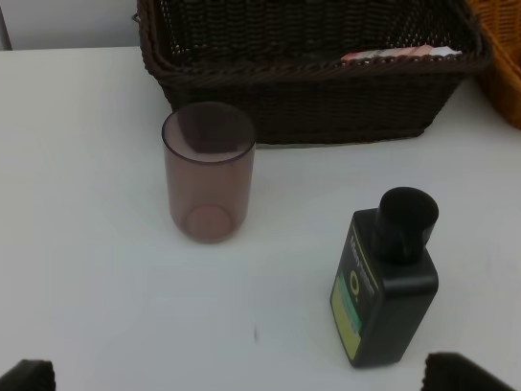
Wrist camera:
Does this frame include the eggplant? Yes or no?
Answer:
No
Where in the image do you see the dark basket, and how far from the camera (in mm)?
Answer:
(313, 106), 502 millimeters
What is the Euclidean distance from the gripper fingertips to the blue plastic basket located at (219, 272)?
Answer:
I can't answer that: there isn't a blue plastic basket in the photo.
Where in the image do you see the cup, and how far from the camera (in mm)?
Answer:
(209, 172), 404 millimeters
